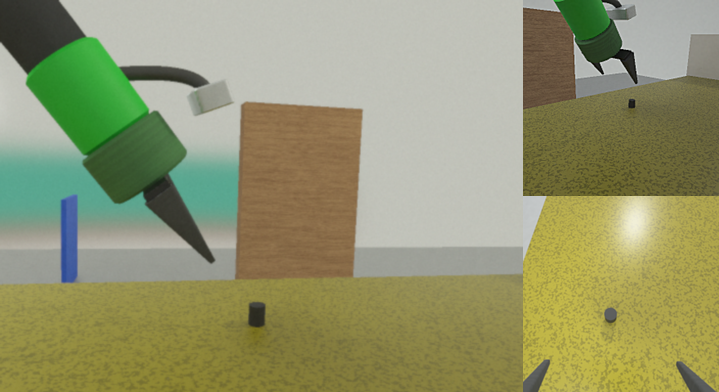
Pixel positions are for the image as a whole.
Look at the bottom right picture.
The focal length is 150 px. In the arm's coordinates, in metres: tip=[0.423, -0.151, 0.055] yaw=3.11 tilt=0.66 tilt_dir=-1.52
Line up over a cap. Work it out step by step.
Cap: pixel (610, 315)
Spot straight below the gripper: (613, 359)
Error right in the image ≈ -0.004 m
Error up in the image ≈ 0.056 m
Image right, in the arm's axes = (cos(yaw), sin(yaw)) = (cos(3.11), sin(3.11)) = (-1.000, 0.032)
Image up, in the arm's axes = (-sin(yaw), cos(yaw)) = (-0.032, -1.000)
Move = error right · image right + error up · image up = -0.004 · (-1.000, 0.032) + 0.056 · (-0.032, -1.000) = (0.002, -0.056) m
New position = tip + move = (0.423, -0.151) + (0.002, -0.056) = (0.425, -0.207) m
Distance to move = √(0.002² + (-0.056)²) = 0.056 m
Lined up to begin with (within 0.02 m)? 0.056 ≥ 0.02, so no
